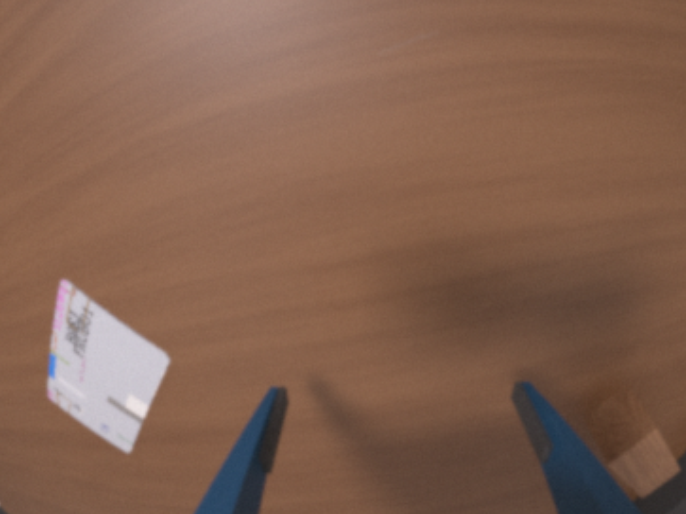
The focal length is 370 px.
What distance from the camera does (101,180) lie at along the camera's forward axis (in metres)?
0.100

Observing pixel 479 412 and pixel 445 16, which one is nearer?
pixel 445 16

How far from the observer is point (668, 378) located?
11.5 centimetres

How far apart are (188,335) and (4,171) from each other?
10.0cm

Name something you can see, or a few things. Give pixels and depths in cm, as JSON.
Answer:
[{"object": "block", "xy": [632, 443], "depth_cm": 9.8}, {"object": "card", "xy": [101, 367], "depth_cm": 12.9}]

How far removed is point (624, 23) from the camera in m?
0.070

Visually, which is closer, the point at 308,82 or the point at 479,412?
the point at 308,82

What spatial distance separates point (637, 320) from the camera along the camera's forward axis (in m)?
0.105

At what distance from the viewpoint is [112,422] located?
0.469ft

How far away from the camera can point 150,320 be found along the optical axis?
0.118m

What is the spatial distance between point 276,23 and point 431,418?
137 millimetres

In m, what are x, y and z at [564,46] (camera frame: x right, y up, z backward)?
(0.058, 0.058, -0.076)

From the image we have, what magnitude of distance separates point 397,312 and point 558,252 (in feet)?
0.173

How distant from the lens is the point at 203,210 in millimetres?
102

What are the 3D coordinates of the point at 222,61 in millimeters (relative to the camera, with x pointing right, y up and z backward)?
(-32, 52, -86)

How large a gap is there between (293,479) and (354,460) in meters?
0.033

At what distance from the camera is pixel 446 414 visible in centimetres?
12.6
